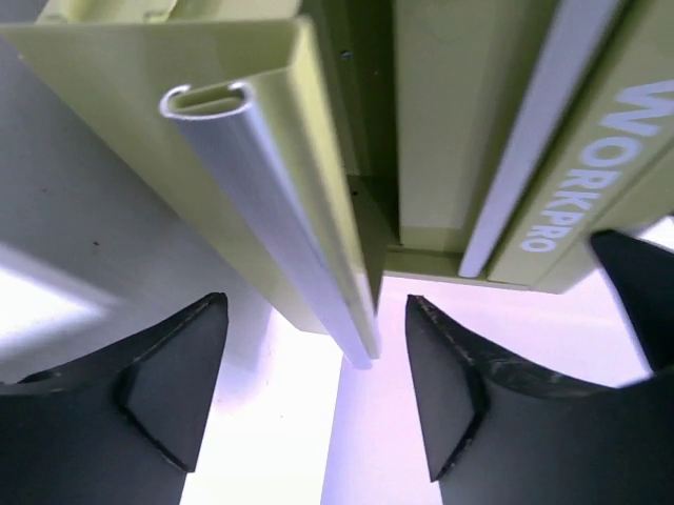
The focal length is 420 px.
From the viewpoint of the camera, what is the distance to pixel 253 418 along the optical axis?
0.908 ft

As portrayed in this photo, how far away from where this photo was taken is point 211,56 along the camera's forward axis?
63 millimetres

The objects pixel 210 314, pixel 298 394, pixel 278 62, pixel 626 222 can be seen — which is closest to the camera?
pixel 278 62

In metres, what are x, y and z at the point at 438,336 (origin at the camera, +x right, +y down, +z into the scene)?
(0.027, 0.019, 0.101)

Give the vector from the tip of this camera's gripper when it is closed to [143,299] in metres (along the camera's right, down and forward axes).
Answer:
(-0.064, -0.001, 0.005)

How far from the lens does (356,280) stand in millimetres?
132

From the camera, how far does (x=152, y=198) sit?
6.06 inches

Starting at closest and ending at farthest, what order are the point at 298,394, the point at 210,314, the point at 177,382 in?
the point at 177,382 < the point at 210,314 < the point at 298,394

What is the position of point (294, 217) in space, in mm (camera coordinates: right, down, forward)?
(-7, -8, 83)

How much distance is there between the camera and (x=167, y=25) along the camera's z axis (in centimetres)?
6.2

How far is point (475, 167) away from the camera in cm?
19.1

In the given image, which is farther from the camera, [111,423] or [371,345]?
[371,345]

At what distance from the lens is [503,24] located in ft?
0.394

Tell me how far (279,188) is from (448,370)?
5.5 centimetres

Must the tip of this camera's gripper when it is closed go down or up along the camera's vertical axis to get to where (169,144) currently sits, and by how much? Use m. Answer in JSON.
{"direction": "up", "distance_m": 0.040}

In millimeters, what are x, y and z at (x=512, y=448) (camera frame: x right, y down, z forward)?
(27, 28, 60)

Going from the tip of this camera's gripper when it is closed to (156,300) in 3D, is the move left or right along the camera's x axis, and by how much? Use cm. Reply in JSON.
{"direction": "left", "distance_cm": 6.2}

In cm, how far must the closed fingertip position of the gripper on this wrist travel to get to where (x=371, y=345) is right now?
7.6

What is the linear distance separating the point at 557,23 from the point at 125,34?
10.1cm

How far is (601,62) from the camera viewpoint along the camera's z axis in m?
0.113

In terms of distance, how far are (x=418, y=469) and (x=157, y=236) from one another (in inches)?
22.38

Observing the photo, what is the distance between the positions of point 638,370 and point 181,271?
66.6cm

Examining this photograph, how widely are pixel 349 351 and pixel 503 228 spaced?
104 millimetres

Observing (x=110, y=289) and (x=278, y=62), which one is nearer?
(x=278, y=62)

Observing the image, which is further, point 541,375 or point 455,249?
point 455,249

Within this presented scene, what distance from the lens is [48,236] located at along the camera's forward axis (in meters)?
0.112
